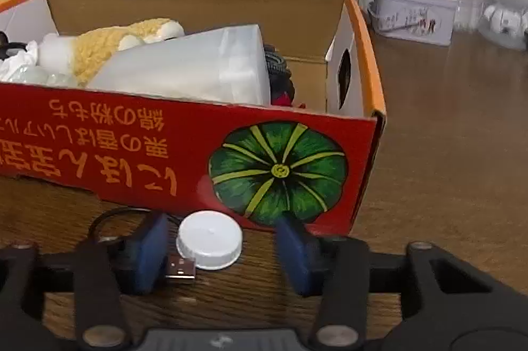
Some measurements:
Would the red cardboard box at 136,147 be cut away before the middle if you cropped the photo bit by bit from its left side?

Yes.

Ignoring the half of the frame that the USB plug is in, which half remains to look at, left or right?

Right.

